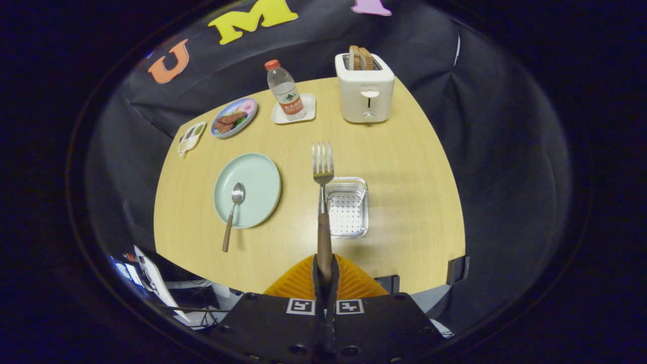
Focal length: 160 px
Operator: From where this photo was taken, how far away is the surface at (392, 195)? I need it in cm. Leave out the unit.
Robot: 32
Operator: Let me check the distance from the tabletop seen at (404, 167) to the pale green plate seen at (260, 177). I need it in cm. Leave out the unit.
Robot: 34
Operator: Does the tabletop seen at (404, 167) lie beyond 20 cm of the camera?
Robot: yes
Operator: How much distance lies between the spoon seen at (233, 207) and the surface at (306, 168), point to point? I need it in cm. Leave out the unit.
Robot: 21
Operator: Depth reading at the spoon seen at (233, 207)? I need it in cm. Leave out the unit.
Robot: 34
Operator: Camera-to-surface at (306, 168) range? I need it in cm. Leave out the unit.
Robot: 37
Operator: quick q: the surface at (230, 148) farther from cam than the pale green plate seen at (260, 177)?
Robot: yes
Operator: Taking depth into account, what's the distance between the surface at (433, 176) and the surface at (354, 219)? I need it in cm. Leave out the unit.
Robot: 22
